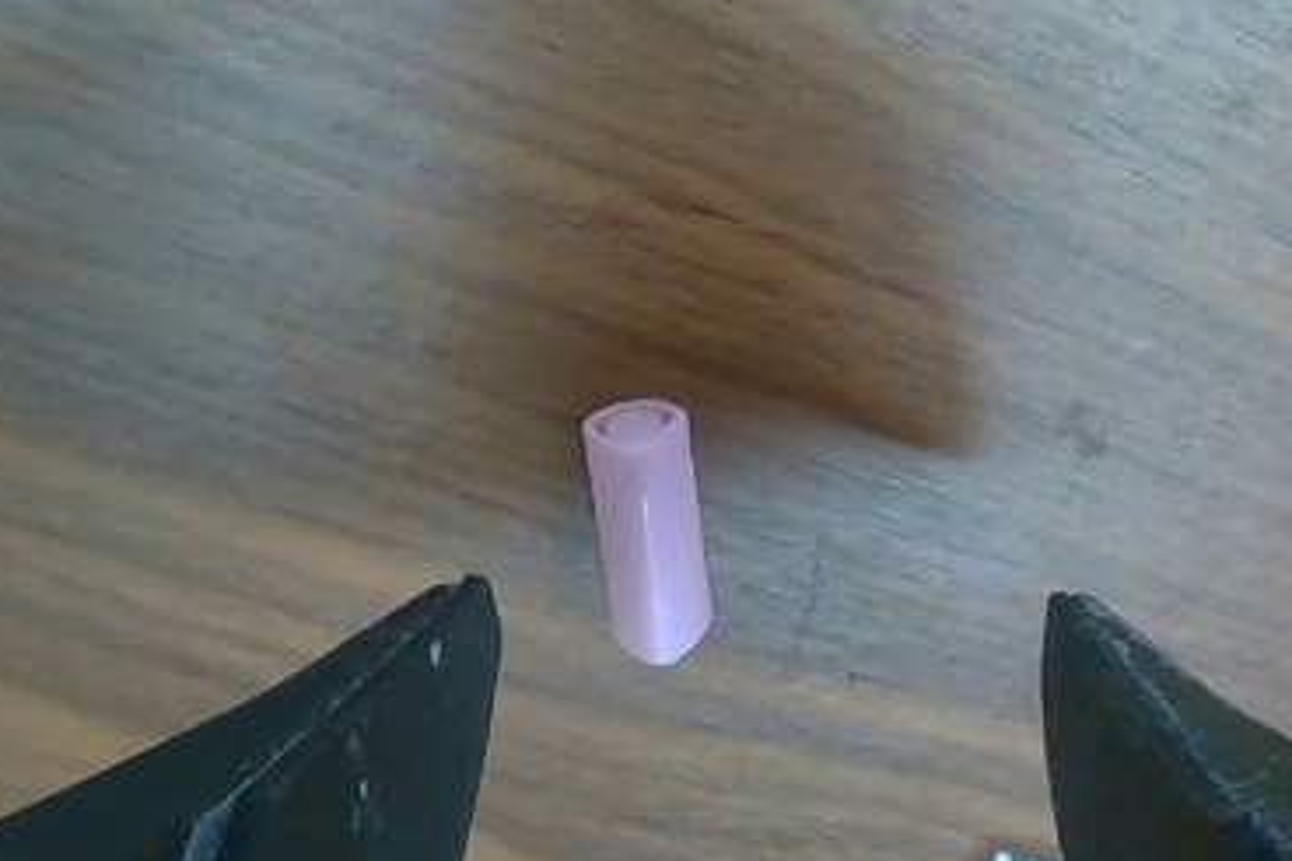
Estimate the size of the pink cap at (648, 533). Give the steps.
Actual size ≈ 3.2 cm
Endpoints: (632, 400), (665, 664)
Size in the image = √((665 − 632)² + (664 − 400)²) = 266 px
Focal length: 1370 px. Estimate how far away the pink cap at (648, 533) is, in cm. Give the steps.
Distance from the camera = focal length × actual size ÷ size in the image = 1370 × 3.2 ÷ 266 = 16.5 cm
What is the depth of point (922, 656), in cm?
18.4
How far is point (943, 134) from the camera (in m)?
0.154
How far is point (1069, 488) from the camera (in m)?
0.175
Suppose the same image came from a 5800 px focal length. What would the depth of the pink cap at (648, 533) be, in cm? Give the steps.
Distance from the camera = focal length × actual size ÷ size in the image = 5800 × 3.2 ÷ 266 = 69.8 cm
